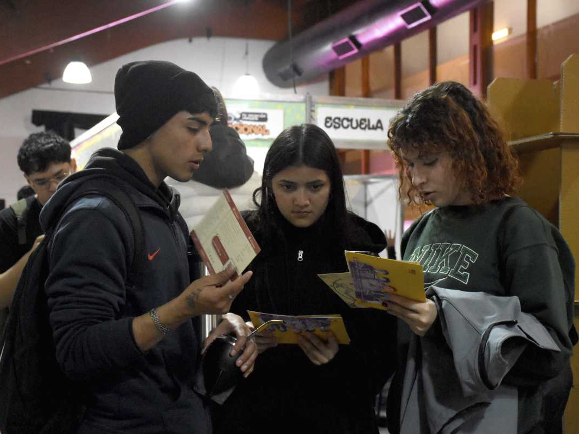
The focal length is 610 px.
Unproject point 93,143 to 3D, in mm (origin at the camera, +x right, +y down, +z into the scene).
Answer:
(-1396, -524, 4327)

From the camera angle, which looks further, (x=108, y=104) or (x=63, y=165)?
(x=108, y=104)

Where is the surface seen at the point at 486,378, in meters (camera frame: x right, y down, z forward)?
(0.46, 0.38, 1.40)

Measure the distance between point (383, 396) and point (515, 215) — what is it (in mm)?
3878

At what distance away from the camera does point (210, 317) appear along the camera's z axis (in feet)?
7.41

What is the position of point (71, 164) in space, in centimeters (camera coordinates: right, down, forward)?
(-117, -28, 326)

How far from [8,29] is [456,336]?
7236mm

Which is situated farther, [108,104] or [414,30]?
[108,104]

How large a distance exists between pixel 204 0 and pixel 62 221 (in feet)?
31.3

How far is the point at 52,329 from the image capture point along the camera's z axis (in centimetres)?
133

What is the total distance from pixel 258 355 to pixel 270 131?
358 centimetres

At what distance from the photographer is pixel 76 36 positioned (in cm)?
761

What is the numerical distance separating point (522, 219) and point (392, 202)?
4329 mm

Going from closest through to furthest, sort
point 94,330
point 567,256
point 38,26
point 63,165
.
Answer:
point 94,330
point 567,256
point 63,165
point 38,26

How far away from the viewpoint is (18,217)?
2763 mm

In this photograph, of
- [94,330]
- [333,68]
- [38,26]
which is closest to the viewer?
[94,330]

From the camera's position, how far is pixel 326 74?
11628 mm

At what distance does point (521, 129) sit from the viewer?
2.75m

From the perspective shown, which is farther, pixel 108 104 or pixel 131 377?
pixel 108 104

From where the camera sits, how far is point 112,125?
373 cm

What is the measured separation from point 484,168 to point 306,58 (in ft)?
27.0

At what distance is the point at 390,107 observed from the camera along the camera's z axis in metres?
5.94

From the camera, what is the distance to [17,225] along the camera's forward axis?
109 inches
